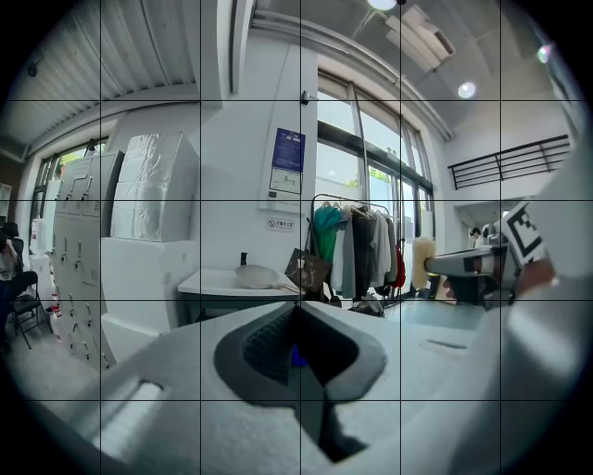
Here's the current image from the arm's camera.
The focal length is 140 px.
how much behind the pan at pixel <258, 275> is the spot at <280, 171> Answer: ~26.3cm
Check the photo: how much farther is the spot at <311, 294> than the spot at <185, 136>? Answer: ~51.1cm
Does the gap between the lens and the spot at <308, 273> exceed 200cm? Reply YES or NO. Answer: NO
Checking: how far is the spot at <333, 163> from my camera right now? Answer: ~184.6cm
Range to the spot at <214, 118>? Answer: ~102.9cm
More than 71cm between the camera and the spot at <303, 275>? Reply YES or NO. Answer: YES
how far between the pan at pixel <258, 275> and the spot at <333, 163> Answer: ~178.5cm
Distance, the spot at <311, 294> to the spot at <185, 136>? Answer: ~151.0cm
